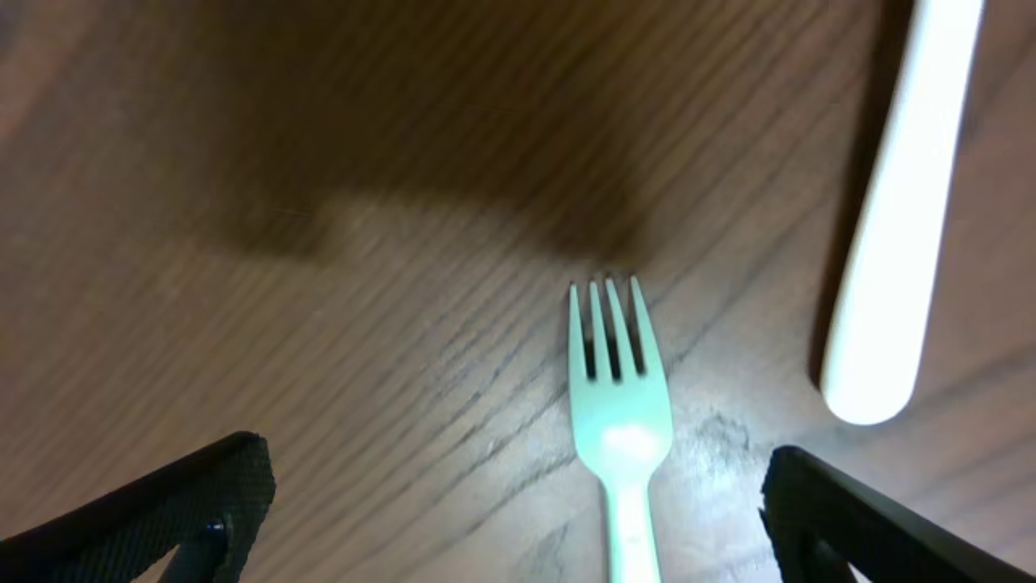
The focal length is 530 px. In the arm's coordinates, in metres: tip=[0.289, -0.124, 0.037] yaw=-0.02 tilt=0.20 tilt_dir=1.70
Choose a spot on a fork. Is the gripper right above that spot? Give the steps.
Fork: pixel (620, 397)
Where the gripper would land: (518, 375)
Gap right in the image: about 0.026 m
Gap up in the image: about -0.001 m
Image right, in the arm's axes = (cos(yaw), sin(yaw)) = (cos(-0.02), sin(-0.02)) = (1.000, -0.020)
Image up, in the arm's axes = (-sin(yaw), cos(yaw)) = (0.020, 1.000)
Move = gap right * image right + gap up * image up = 0.026 * (1.000, -0.020) + (-0.001) * (0.020, 1.000) = (0.026, -0.002) m
Target = tip + move = (0.289, -0.124) + (0.026, -0.002) = (0.315, -0.126) m
Length of the move = sqrt(0.026^2 + (-0.002)^2) = 0.026 m
Lined up (within 0.02 m)? 0.026 >= 0.02, so no
